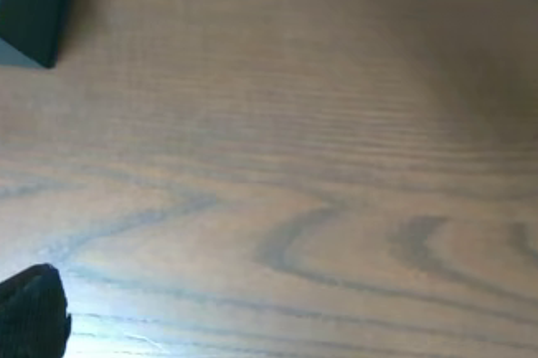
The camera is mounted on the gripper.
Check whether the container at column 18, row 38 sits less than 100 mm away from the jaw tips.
no
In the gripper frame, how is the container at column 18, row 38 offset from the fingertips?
left by 180 mm, down by 23 mm, forward by 234 mm
